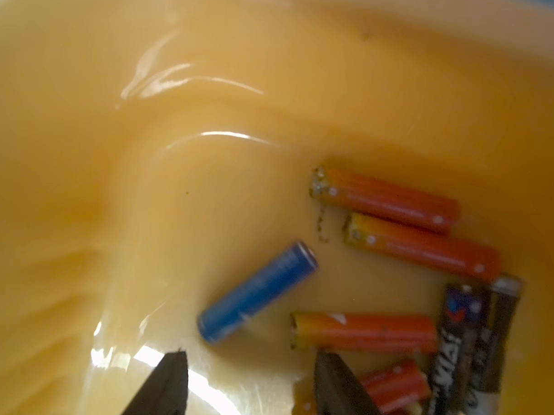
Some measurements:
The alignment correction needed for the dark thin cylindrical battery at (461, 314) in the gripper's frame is 6.3 cm right and 1.7 cm up.
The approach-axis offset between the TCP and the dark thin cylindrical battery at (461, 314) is 0.6 cm.
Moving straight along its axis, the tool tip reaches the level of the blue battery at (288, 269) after 1.8 cm.
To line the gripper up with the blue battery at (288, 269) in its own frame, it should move 1.2 cm right and 2.3 cm up.
